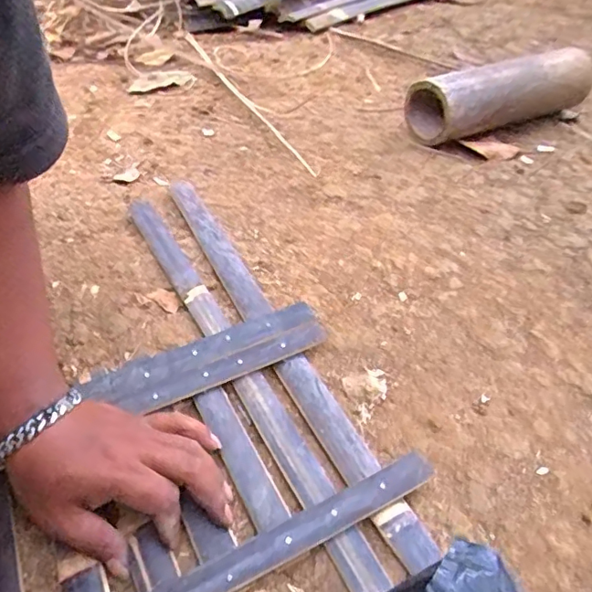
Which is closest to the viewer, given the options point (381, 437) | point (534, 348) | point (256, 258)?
point (381, 437)

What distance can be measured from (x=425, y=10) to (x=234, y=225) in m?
0.813

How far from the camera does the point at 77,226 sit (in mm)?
621

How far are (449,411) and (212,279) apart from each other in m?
0.278

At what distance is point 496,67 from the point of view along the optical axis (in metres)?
0.762

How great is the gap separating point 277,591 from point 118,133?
66.7 cm

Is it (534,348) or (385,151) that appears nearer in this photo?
(534,348)

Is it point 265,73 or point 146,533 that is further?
point 265,73

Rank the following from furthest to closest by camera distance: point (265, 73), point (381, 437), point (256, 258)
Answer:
point (265, 73)
point (256, 258)
point (381, 437)

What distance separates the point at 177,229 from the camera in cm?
62.4

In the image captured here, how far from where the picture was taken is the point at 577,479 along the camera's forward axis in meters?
0.433

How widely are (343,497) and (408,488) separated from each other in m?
0.051

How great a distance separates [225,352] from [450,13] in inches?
41.49

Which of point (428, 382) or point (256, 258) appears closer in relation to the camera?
point (428, 382)

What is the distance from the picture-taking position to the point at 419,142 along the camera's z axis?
0.798 m

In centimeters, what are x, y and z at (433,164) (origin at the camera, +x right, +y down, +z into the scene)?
(19.9, -19.0, 75.2)

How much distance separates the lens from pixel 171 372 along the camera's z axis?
1.511 ft

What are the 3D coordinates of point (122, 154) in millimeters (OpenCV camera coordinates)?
(-254, -207, 753)

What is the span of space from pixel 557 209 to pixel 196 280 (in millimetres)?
473

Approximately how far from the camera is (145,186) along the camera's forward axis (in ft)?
2.272

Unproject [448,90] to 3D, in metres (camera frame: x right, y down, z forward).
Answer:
(0.211, -0.286, 0.723)

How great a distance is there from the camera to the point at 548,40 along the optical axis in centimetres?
111.3

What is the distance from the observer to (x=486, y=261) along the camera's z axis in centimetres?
61.5
